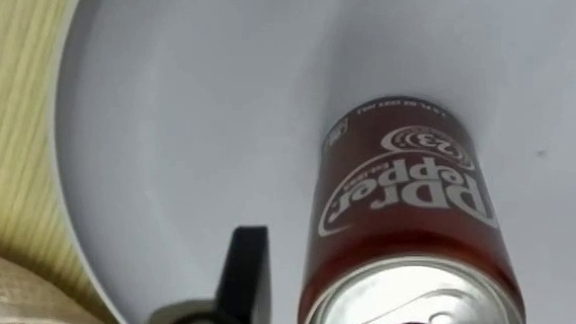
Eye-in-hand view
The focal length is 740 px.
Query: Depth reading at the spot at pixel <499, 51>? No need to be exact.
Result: About 250 mm from the camera.
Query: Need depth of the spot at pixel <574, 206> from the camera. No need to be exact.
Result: Close to 272 mm.
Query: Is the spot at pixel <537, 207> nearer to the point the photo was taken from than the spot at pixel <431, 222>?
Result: No.
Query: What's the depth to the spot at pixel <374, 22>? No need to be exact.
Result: That's 250 mm.
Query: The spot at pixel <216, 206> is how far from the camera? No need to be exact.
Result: It's roughly 284 mm from the lens.
